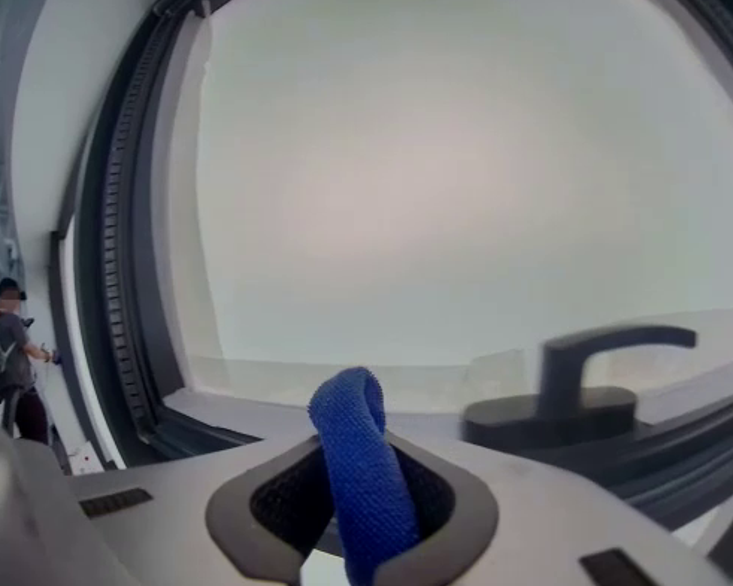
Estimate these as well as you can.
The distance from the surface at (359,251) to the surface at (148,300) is 26.4 centimetres.
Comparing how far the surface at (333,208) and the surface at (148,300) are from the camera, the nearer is the surface at (333,208).
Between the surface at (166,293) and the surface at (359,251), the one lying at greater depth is the surface at (166,293).
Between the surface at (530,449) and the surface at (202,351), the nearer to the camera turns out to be the surface at (530,449).
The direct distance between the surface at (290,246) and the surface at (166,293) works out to 20.5 centimetres.
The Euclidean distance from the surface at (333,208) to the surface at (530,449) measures 20.7 centimetres.
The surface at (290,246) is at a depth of 18.3 centimetres.
